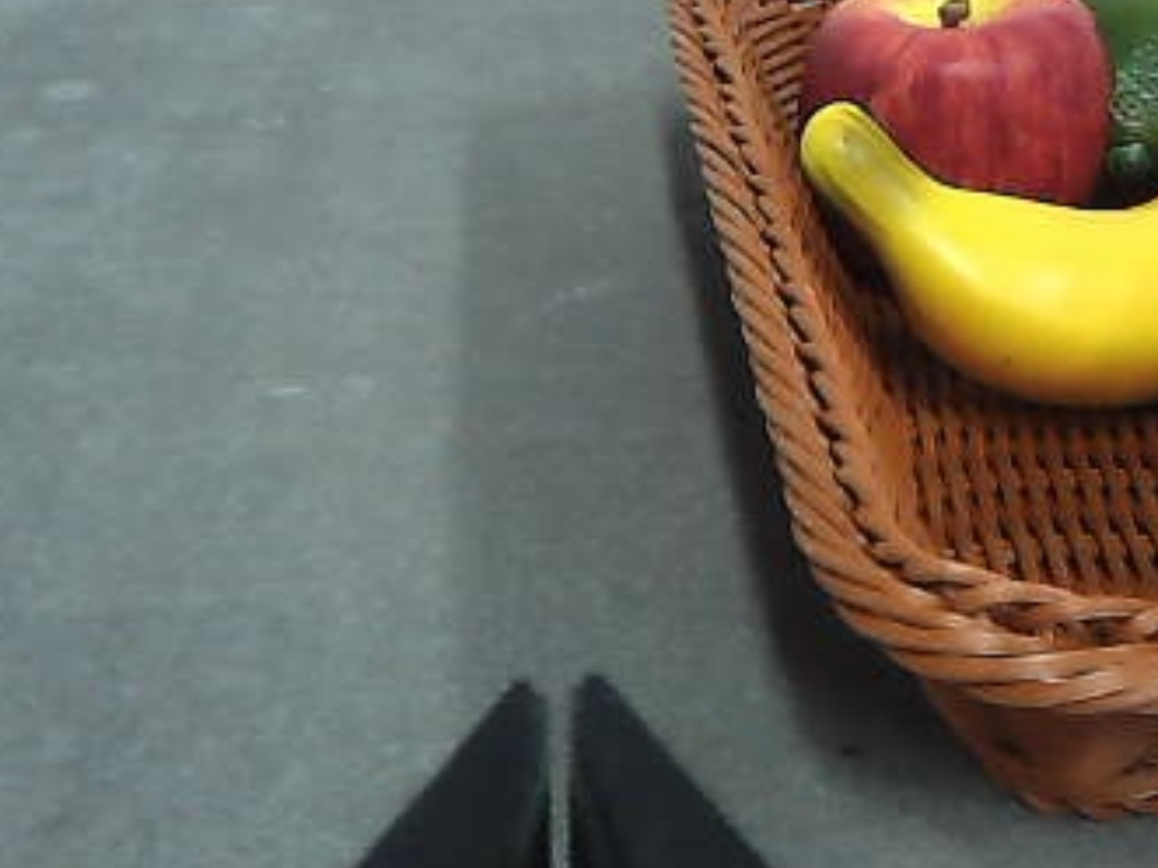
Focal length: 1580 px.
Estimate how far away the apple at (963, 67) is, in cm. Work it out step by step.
Physical size ≈ 6.4 cm
Edges: (813, 42), (1106, 91)
Size in pixels = √((1106 - 813)² + (91 - 42)²) = 297 px
Distance from the camera = focal length · physical size / size in pixels = 1580 · 6.4 / 297 = 34.0 cm
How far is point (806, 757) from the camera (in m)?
0.269
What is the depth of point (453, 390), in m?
0.366
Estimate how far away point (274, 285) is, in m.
0.410
